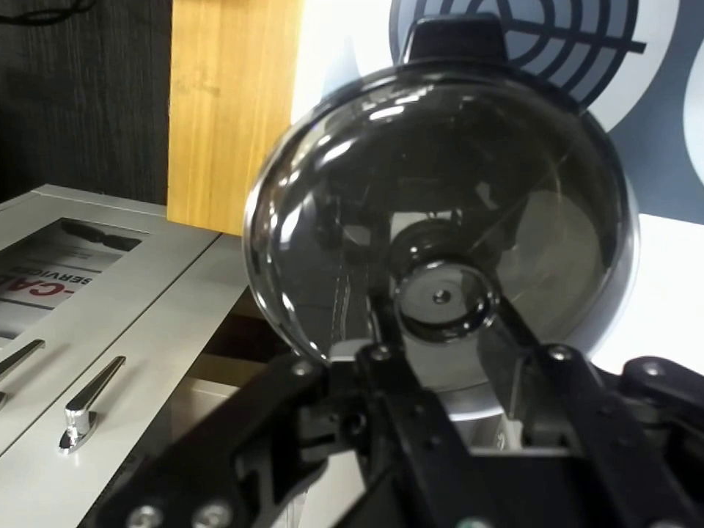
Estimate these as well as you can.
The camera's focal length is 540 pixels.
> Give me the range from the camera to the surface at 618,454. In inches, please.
~3.4in
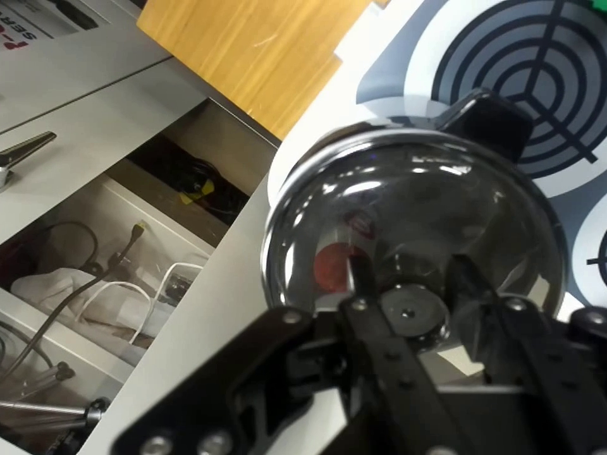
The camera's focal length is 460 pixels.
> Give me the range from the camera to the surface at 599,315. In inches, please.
~4.6in
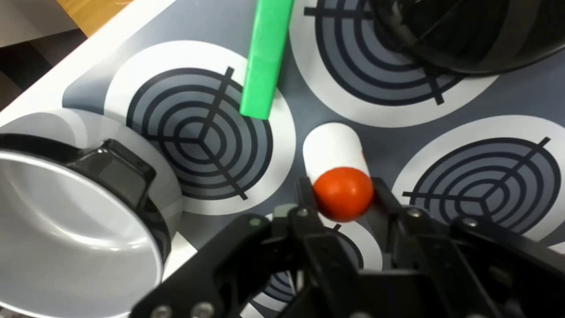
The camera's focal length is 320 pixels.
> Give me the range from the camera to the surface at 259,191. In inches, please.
~8.5in
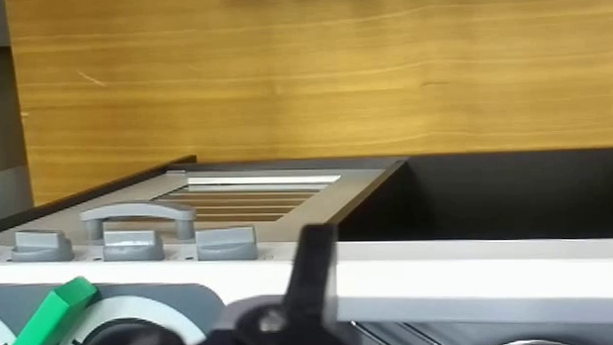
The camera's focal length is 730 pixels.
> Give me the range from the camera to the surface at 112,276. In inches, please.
~18.0in
